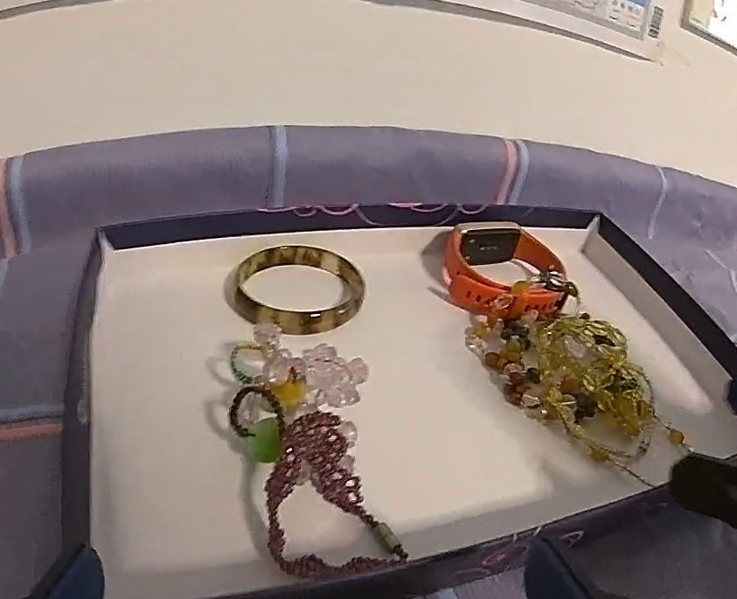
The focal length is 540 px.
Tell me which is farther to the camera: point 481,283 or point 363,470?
point 481,283

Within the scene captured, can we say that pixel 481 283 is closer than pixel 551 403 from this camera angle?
No

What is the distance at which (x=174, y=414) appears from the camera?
0.602ft

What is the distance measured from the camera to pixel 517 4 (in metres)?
0.324

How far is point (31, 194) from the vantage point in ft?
0.890

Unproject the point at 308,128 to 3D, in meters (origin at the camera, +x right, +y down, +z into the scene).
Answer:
(-0.036, -0.110, 0.331)

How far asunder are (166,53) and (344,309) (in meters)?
0.192

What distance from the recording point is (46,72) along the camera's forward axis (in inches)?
10.13

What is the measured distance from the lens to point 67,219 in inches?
11.28

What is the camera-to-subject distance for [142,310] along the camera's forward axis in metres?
0.228

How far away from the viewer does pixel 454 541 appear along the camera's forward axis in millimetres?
159

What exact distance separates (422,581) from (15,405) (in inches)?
6.47

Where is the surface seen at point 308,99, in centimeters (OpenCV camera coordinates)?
(-3.5, -12.9, 32.7)

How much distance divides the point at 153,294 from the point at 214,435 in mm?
90

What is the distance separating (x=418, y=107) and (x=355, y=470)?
0.263 meters

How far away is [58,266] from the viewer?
247 millimetres

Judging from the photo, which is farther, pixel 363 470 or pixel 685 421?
pixel 685 421

